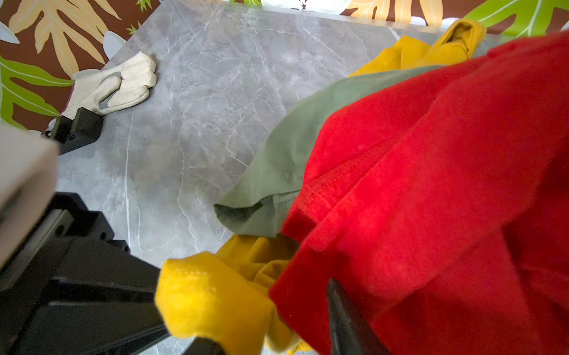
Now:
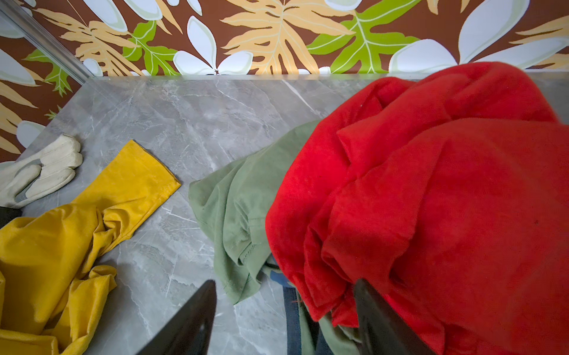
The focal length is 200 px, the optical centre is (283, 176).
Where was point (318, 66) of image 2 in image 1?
[444, 15]
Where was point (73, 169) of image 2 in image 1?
[147, 89]
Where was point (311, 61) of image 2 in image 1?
[436, 8]
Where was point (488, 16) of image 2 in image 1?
out of view
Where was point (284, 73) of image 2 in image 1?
[390, 19]
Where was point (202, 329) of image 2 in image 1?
on the gripper
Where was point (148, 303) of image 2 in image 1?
[203, 240]
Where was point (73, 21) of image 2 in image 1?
out of view
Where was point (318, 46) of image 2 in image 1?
out of view
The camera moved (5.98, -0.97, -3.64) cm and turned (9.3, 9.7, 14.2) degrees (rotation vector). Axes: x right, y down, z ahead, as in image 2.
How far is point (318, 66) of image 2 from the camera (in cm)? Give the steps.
Match in image 1: (444, 15)
Lens distortion: small, but non-square pixels can throw off triangulation
Depth by eye ≈ 41.6 cm
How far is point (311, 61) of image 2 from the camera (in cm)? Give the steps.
Match in image 1: (436, 8)
Lens distortion: small, but non-square pixels can throw off triangulation
Depth by eye ≈ 41.2 cm
